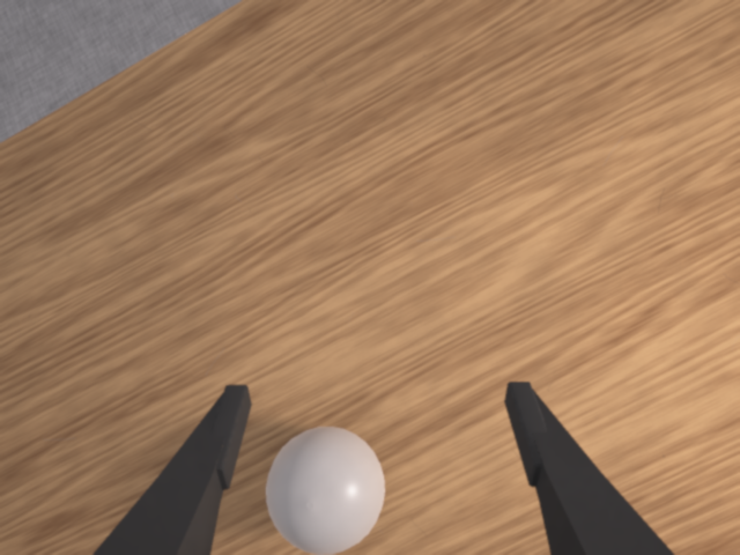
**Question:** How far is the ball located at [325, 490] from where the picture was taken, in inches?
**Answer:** 9.9 in

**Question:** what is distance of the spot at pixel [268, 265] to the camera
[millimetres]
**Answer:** 344 mm

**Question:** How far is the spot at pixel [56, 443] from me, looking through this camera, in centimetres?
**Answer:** 35.0 cm

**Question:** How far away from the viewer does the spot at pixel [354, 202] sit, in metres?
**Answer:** 0.341 m

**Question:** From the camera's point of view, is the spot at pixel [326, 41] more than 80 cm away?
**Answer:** nope

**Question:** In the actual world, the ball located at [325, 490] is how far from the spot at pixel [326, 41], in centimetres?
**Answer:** 30.0 cm

